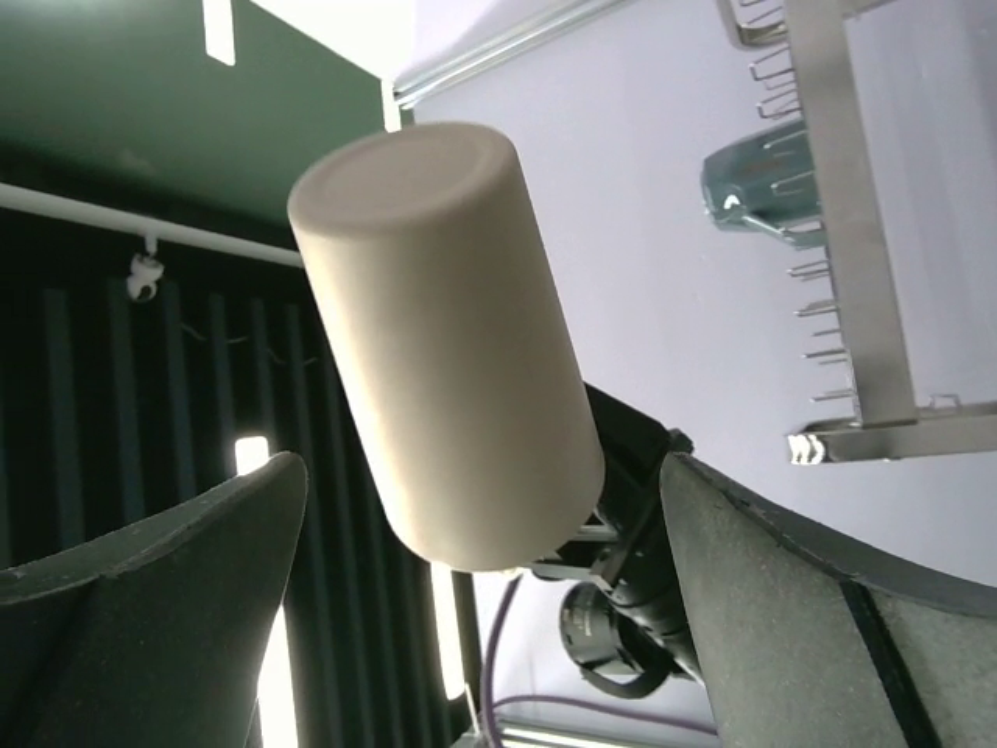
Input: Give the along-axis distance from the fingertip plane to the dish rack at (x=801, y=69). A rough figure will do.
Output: 32 cm
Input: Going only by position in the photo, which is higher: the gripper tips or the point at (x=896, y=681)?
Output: the gripper tips
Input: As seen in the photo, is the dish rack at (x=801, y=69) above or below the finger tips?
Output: above
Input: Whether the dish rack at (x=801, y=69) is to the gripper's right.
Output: yes
